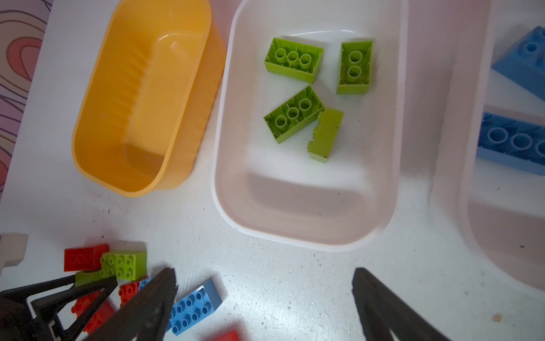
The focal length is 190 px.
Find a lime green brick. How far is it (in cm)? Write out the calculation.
Position in the image: (123, 264)
Endpoints: (101, 265), (146, 266)
Size in pixels = √((146 − 101)² + (266 − 265)²) = 45 px
True size ≈ 6.7 cm
Distance from the camera = focal length × true size / size in pixels = 190 × 6.7 / 45 = 28.3 cm
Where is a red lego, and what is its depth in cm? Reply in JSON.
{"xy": [82, 258], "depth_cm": 29.0}
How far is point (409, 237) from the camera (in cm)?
19.6
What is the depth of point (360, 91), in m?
0.209
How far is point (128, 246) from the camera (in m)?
0.294
